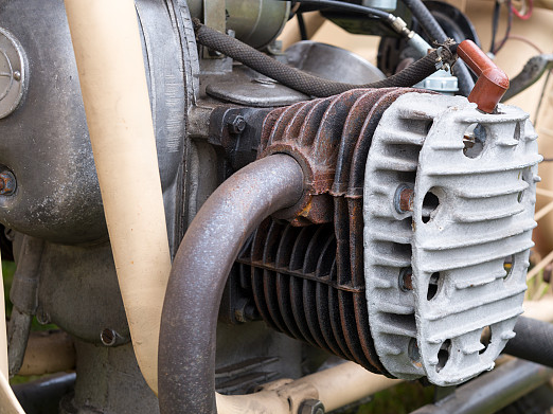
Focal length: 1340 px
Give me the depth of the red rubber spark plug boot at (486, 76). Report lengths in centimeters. 85.1
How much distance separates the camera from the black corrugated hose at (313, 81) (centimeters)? 97.4
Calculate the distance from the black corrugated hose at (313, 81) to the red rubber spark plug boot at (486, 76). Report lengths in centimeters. 17.1
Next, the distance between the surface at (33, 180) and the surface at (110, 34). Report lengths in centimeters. 13.5
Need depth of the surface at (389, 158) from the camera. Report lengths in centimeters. 84.1
